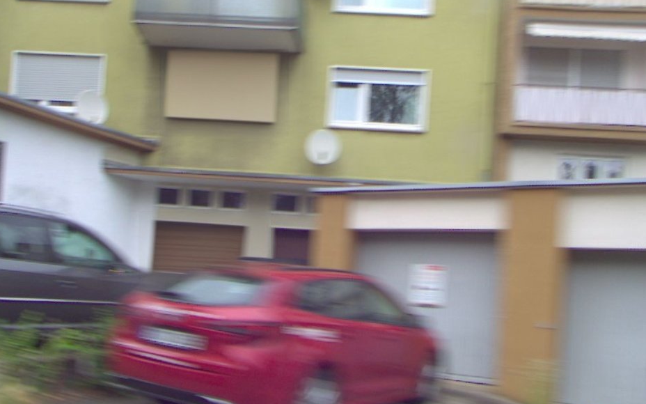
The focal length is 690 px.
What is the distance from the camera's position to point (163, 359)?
5220 millimetres

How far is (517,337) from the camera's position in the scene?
9.21m

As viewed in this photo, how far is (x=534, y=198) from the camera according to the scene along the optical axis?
9399mm

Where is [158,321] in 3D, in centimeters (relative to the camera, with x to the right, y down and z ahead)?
(-132, 92, 538)

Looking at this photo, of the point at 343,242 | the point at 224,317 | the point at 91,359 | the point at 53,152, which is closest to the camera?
the point at 224,317

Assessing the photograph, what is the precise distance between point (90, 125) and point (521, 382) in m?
10.8

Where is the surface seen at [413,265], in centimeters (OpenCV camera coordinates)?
(139, 94, 1054)

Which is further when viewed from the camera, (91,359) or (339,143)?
(339,143)

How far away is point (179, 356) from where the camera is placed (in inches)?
206

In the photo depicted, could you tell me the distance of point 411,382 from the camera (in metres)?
7.36

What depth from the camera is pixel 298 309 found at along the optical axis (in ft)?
18.0

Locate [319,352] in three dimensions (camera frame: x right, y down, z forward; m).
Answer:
(-0.04, 1.18, 5.55)

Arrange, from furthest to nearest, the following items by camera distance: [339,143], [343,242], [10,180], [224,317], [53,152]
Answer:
[339,143] → [53,152] → [10,180] → [343,242] → [224,317]

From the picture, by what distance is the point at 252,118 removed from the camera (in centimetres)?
1734

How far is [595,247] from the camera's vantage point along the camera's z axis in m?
9.34

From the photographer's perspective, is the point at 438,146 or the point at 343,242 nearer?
the point at 343,242

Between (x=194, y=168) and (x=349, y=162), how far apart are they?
3.83 metres

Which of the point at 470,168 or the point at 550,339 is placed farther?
the point at 470,168

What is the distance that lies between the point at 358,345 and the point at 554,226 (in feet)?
13.8

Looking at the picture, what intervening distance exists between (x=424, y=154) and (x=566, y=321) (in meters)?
8.16

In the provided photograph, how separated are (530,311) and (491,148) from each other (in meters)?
8.26

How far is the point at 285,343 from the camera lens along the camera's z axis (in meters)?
5.32

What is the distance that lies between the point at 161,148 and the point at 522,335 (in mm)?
10840
